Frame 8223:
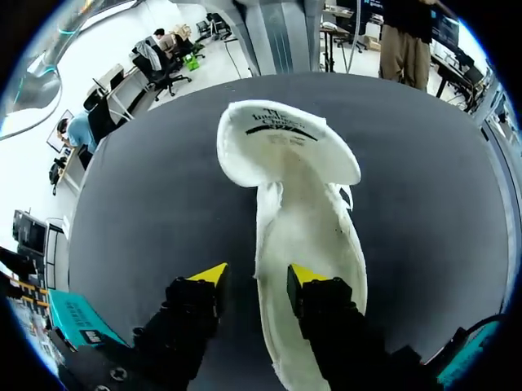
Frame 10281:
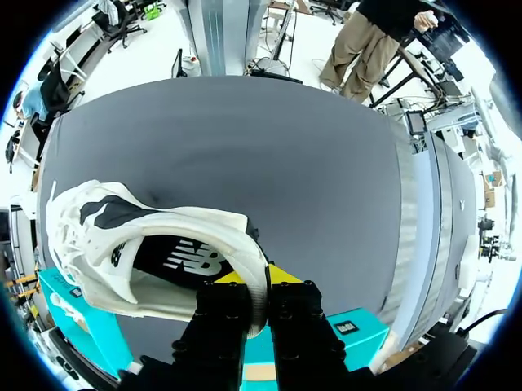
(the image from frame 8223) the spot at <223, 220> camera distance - 22.8 centimeters.
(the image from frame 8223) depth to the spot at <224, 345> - 15.9 centimeters.
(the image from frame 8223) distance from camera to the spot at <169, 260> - 22.3 centimeters.
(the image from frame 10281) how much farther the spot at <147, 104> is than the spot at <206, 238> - 26.1 centimeters.
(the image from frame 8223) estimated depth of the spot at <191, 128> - 32.7 centimeters.
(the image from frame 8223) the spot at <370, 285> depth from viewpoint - 15.2 centimeters.
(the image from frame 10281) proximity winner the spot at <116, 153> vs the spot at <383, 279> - The spot at <116, 153>.
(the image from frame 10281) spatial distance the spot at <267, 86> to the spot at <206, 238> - 45.4 centimeters.
